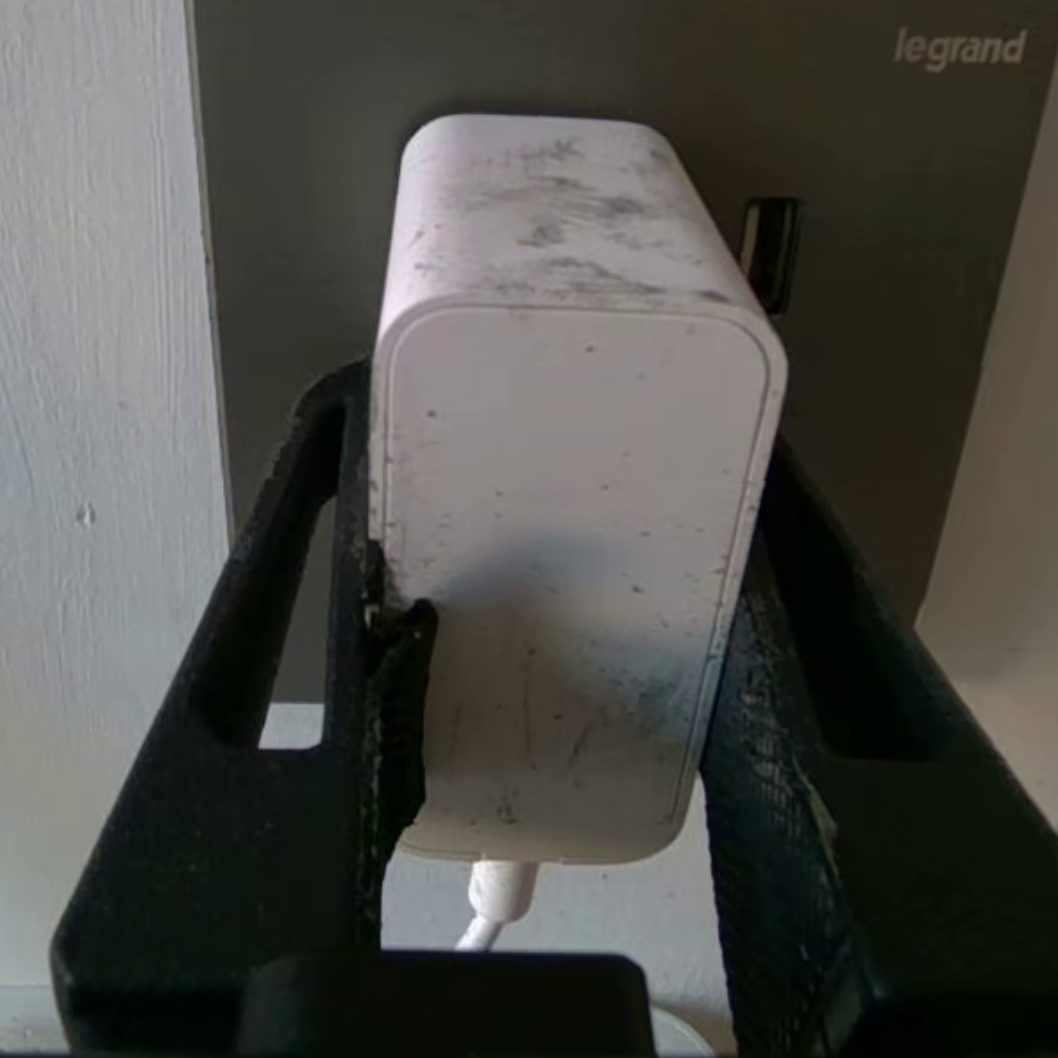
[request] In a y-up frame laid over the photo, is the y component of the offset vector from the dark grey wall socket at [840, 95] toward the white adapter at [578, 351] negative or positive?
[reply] Negative
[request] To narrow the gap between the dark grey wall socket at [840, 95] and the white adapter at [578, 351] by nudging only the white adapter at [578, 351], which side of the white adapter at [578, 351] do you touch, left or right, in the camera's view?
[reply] Left
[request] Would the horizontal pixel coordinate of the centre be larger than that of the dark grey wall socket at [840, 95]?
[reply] No
